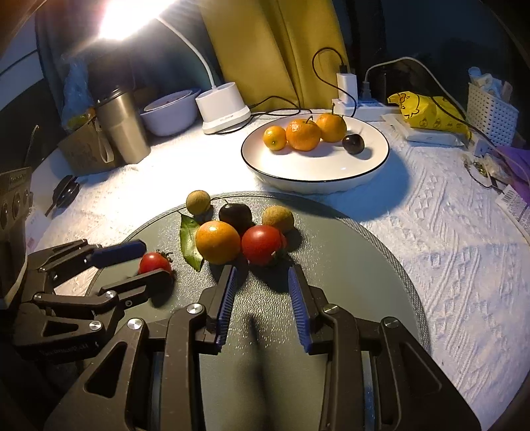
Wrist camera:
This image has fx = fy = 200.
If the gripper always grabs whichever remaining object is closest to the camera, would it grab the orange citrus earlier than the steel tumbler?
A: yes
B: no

A: yes

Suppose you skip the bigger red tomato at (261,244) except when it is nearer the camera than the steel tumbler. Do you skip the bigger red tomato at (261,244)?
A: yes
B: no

B: no

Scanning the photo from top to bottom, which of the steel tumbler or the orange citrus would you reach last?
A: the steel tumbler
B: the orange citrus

B: the orange citrus

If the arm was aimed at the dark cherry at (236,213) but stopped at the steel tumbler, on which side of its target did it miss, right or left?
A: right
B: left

B: left

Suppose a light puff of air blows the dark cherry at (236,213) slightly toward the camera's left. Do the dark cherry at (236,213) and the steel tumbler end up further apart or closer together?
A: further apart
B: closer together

B: closer together

